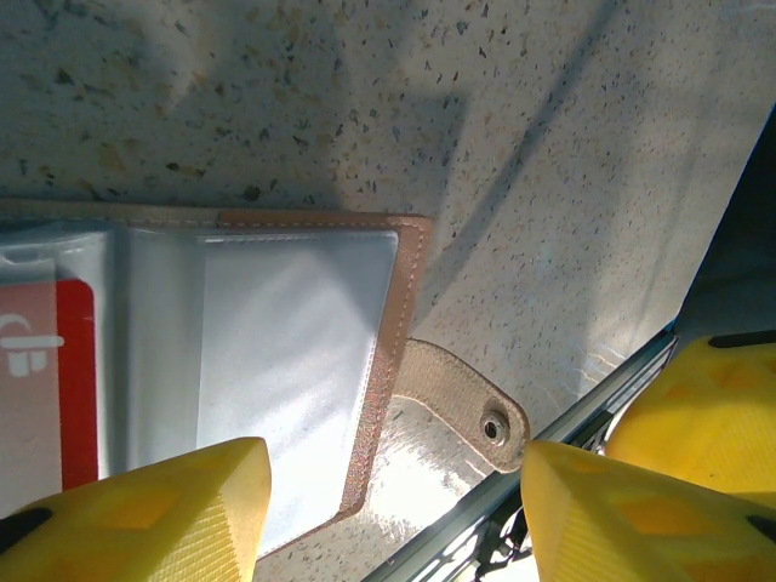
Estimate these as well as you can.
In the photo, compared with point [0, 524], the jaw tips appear higher.
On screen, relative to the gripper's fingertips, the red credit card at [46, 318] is higher.
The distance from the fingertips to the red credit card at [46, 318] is 6.4 cm.
